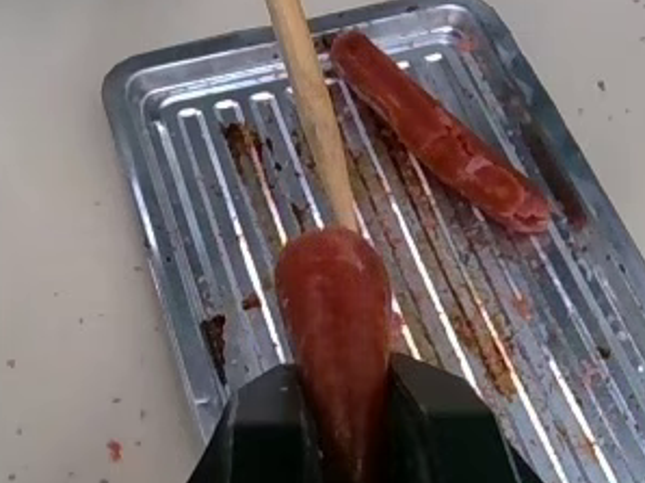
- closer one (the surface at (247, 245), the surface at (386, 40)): surface at (247, 245)
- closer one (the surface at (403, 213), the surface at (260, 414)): surface at (260, 414)
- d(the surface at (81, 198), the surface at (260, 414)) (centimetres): 19.2
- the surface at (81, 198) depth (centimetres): 25.7
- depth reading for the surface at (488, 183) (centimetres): 25.2
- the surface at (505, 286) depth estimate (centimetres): 25.0
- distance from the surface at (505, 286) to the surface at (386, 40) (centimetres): 9.5
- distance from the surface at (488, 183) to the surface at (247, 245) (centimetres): 7.2
